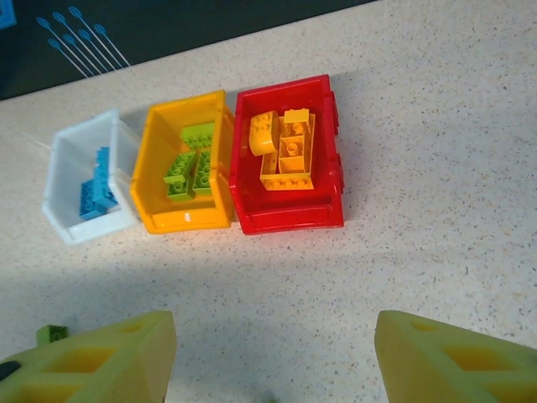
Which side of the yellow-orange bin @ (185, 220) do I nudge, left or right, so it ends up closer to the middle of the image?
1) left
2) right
1)

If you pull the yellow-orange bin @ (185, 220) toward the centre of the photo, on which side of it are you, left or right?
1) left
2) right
2)

